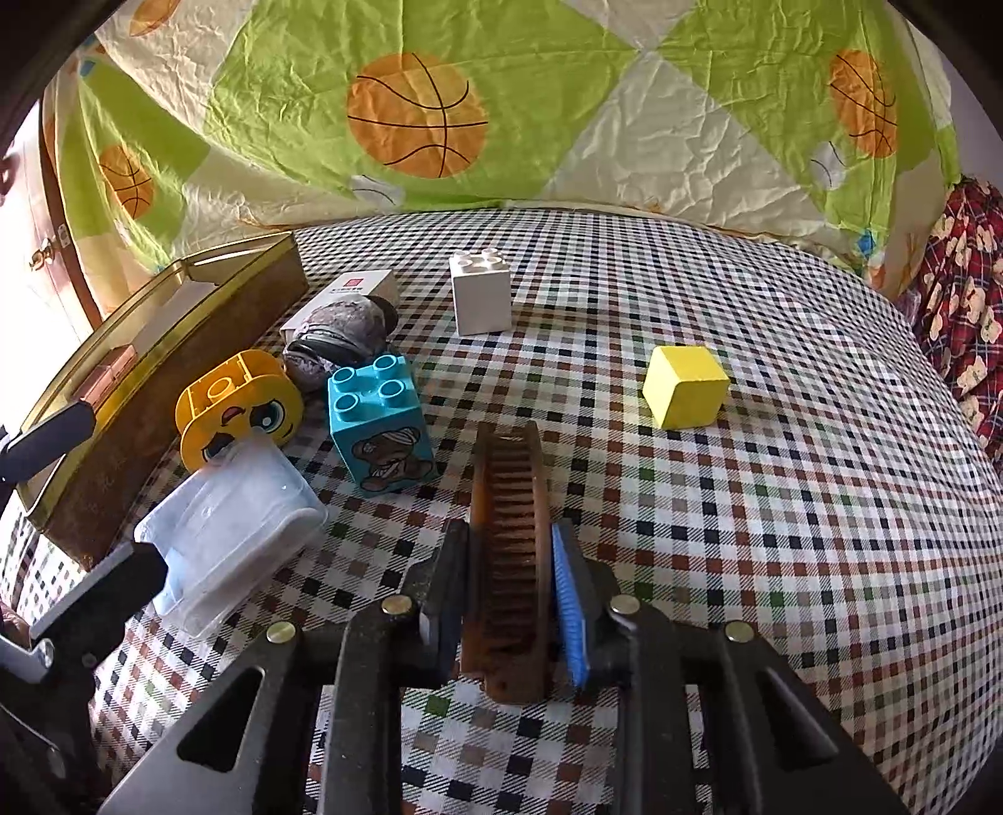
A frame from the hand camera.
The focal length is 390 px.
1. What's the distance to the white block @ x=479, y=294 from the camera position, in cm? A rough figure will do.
20 centimeters
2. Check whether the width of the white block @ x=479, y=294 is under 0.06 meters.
yes
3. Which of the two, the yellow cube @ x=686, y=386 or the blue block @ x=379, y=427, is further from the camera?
the yellow cube
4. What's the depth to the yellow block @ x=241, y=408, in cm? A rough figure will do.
13 centimeters
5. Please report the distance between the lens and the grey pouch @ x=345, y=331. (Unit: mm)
143 millimeters
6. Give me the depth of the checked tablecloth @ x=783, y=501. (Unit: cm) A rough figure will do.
13 centimeters
